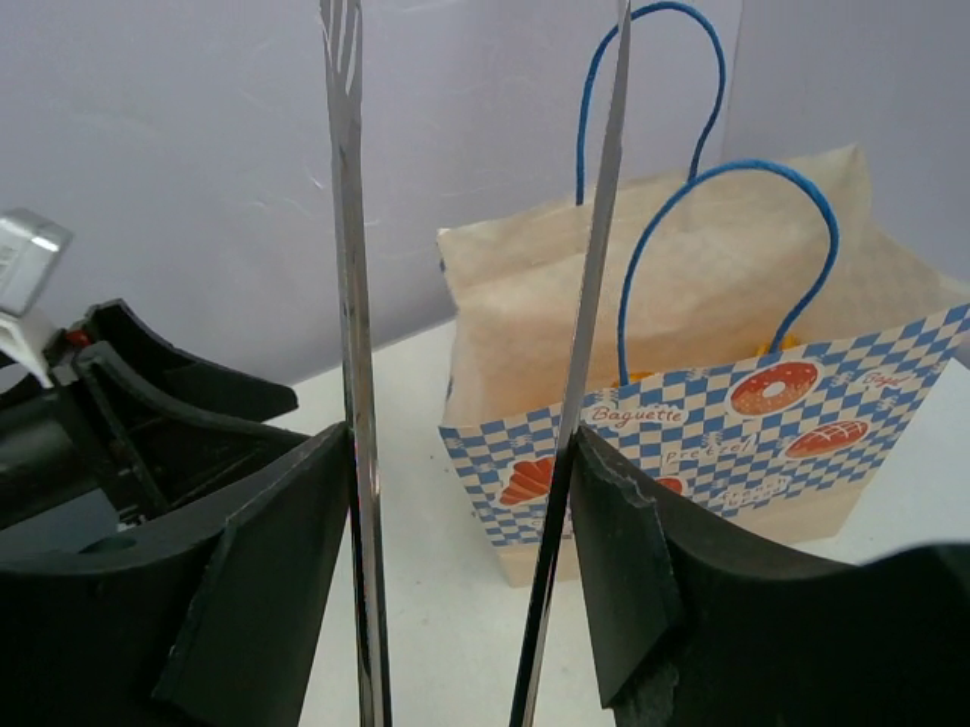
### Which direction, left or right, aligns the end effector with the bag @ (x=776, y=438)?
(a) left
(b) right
b

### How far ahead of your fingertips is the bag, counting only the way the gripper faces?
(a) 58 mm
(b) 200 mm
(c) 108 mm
c

